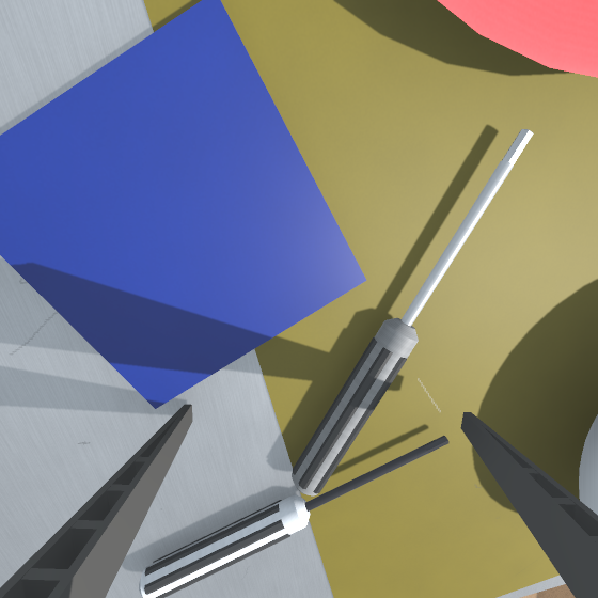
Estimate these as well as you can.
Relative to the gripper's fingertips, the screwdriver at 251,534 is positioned 29 mm left, 54 mm down and 0 mm back.
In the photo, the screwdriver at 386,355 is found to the right of the gripper.
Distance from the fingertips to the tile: 86 mm.
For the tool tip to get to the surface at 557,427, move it 113 mm right, 28 mm down and 33 mm forward.
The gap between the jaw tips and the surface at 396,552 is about 110 mm.
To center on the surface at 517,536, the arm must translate right.
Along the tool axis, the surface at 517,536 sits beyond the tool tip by 40 mm.
